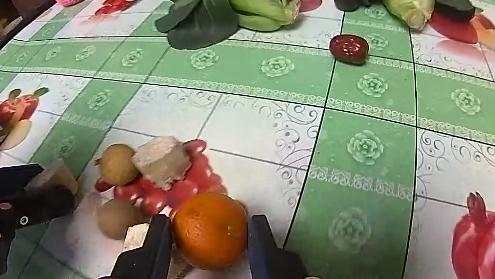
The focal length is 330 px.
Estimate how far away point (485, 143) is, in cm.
14.2
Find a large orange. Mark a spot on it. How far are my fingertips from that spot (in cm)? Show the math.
Where the fingertips would meet: at (210, 230), depth ≈ 12.9 cm
Large orange: at (208, 225), depth ≈ 11.3 cm
Forward = object depth - fingertip depth = 11.3 - 12.9 = -1.6 cm
Right of the fingertips ≈ -0.1 cm
Down from the fingertips ≈ -0.6 cm
Distance = sqrt(forward^2 + right^2 + down^2) = sqrt((-1.6)^2 + (-0.1)^2 + (-0.6)^2) = 1.7 cm
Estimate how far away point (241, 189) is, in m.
0.167
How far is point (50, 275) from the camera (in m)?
0.159
